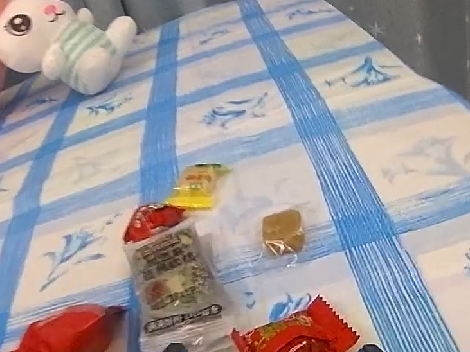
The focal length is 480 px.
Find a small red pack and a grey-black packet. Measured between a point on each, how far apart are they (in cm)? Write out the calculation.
Small red pack: pixel (152, 220), depth ~ 27.9 cm
Grey-black packet: pixel (177, 286), depth ~ 22.3 cm
Gap in the image plane ~ 4.2 cm
Depth gap = 27.9 - 22.3 = 5.6 cm
Straight-line distance = sqrt(gap in the image plane**2 + depth gap**2) = sqrt(4.2**2 + 5.6**2) = 7.0 cm
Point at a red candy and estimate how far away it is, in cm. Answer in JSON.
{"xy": [295, 342], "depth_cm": 19.0}
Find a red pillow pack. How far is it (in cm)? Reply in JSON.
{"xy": [60, 338], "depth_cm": 20.6}
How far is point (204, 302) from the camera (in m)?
0.214
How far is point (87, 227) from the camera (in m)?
0.314
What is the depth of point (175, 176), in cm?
33.0
